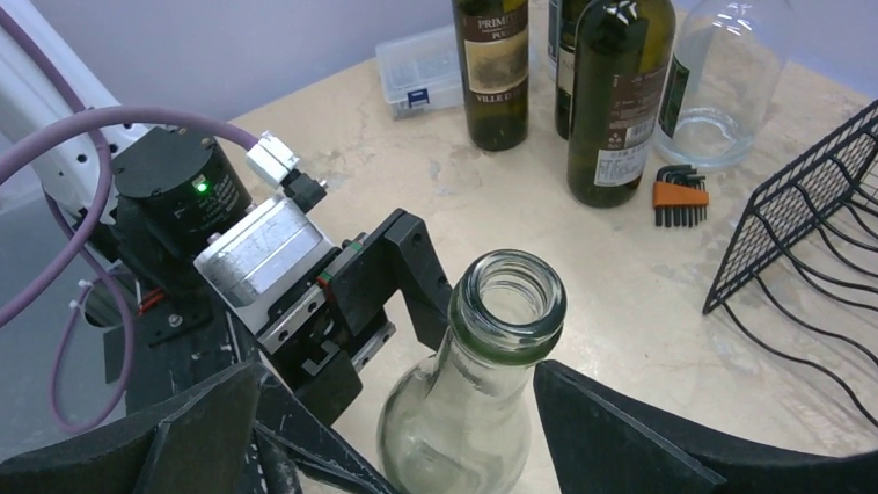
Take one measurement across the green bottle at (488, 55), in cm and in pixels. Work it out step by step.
True size ≈ 7.0 cm
Opposite edges: (460, 56), (528, 55)
Apparent size = sqrt((528 - 460)^2 + (56 - 55)^2) = 68 px
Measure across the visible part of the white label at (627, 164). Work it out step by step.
True size ≈ 4.7 cm
Opposite edges: (597, 170), (646, 161)
Apparent size = sqrt((646 - 597)^2 + (170 - 161)^2) = 50 px
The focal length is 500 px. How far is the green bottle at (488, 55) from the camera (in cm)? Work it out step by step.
Depth = focal length * true size / apparent size = 500 * 7.0 / 68 = 51.5 cm
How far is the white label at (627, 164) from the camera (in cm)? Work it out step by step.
Depth = focal length * true size / apparent size = 500 * 4.7 / 50 = 47.0 cm
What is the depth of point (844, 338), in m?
0.376
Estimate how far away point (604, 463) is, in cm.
9.6
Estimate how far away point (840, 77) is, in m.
0.567
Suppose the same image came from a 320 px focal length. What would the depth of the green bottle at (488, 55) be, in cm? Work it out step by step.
Depth = focal length * true size / apparent size = 320 * 7.0 / 68 = 32.9 cm
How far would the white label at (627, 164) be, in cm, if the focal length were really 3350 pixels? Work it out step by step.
Depth = focal length * true size / apparent size = 3350 * 4.7 / 50 = 314.9 cm
